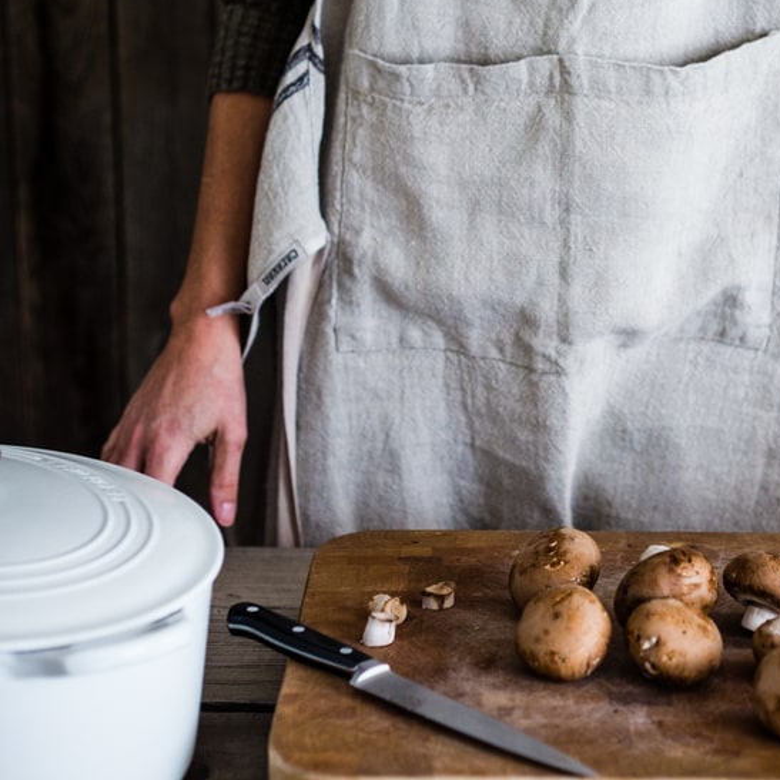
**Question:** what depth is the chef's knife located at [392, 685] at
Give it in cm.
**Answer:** 124.2 centimetres

